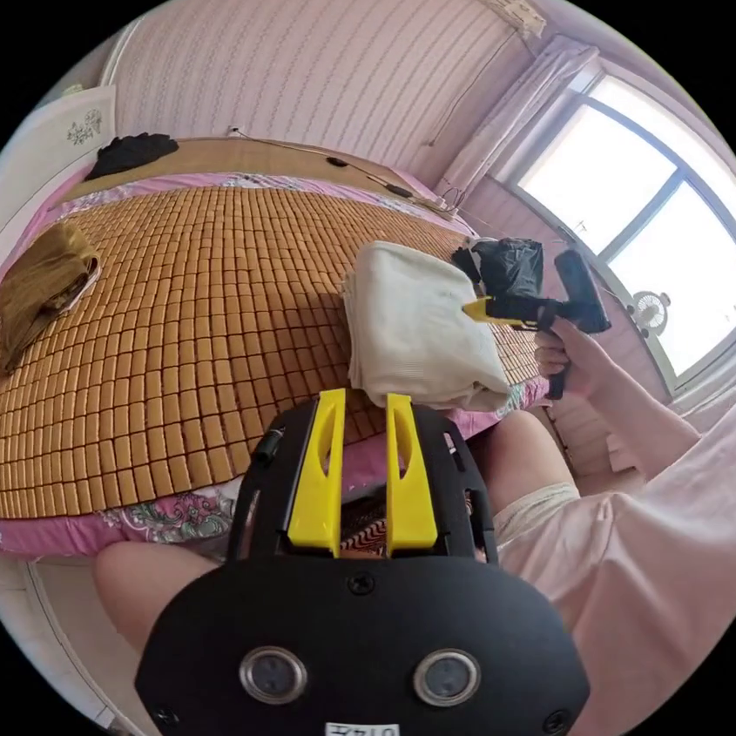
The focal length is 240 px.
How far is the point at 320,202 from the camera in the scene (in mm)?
679

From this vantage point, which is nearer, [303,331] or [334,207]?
[303,331]

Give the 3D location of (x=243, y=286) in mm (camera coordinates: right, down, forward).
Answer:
(-208, -139, 372)

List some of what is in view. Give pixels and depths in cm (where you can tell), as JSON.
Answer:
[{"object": "black garment", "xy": [511, 264], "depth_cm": 66.0}, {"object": "window", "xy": [645, 226]}, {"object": "pink sheet", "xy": [167, 517], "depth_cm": 17.6}, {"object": "olive-brown garment", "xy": [41, 282]}, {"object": "bamboo mat", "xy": [201, 313], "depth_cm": 31.0}, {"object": "white pants", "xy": [420, 334]}]

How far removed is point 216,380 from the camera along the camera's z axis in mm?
271

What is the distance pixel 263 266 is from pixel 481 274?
2.160 ft

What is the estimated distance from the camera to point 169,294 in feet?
1.00

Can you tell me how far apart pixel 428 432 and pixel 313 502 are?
0.167 feet

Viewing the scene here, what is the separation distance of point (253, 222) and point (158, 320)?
354 millimetres

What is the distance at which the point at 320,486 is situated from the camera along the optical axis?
0.232ft

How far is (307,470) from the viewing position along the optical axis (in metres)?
0.07

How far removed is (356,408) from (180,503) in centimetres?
24.3

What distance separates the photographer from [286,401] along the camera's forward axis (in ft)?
0.97

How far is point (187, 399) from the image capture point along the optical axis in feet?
0.79

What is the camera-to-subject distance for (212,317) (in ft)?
1.03

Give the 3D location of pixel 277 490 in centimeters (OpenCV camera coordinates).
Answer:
(-2.9, 3.8, 6.8)

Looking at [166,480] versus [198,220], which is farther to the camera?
[198,220]
